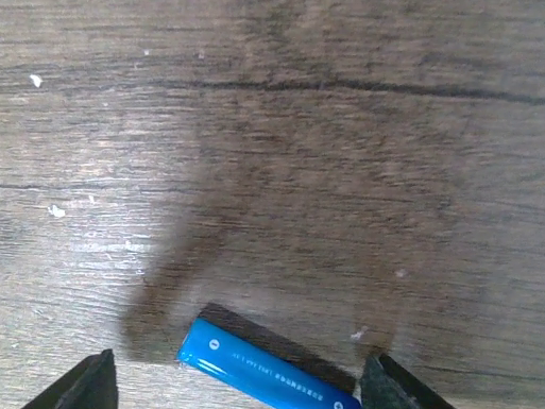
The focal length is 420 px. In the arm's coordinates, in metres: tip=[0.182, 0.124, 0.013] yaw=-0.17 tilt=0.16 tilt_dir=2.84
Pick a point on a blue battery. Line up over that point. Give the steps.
Blue battery: at (214, 351)
Going straight down, the gripper lands at: (255, 381)
Gap right in the picture ≈ -0.010 m
Gap up in the picture ≈ 0.009 m
Picture right, in the arm's axes = (cos(yaw), sin(yaw)) = (cos(-0.17), sin(-0.17)) = (0.986, -0.169)
Picture up, in the arm's axes = (-sin(yaw), cos(yaw)) = (0.169, 0.986)
Move = gap right × picture right + gap up × picture up = -0.010 × (0.986, -0.169) + 0.009 × (0.169, 0.986) = (-0.008, 0.011) m
New position = tip + move = (0.182, 0.124) + (-0.008, 0.011) = (0.174, 0.135) m
Length of the move = √((-0.008)² + 0.011²) = 0.014 m
Lined up to begin with (within 0.02 m)? 0.014 < 0.02, so yes
